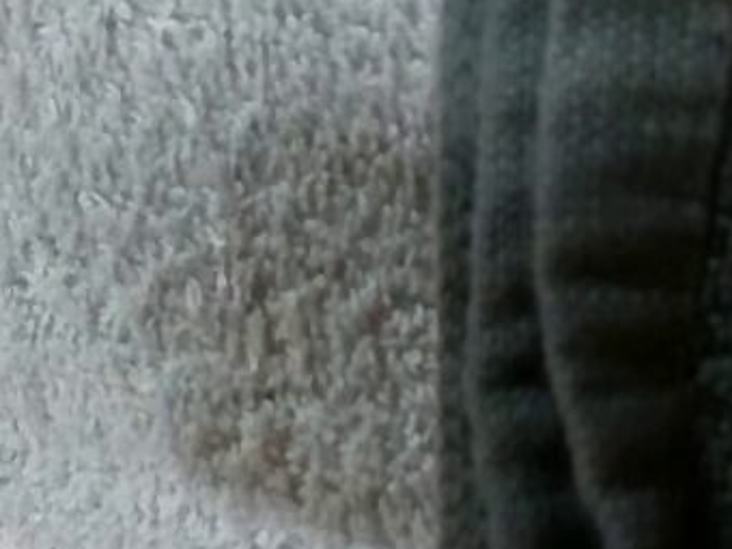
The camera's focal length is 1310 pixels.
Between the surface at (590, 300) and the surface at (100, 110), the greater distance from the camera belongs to the surface at (100, 110).
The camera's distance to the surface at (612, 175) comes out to 119 mm.
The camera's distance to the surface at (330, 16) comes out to 135 mm.
